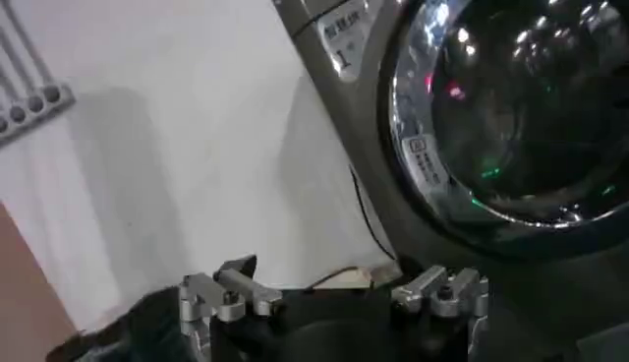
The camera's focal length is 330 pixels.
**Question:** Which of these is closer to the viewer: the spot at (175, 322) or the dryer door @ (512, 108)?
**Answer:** dryer door @ (512, 108)

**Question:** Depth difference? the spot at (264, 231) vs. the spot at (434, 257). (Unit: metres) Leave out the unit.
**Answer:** 0.87

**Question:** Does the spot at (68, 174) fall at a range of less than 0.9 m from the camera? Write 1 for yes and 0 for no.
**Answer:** 0

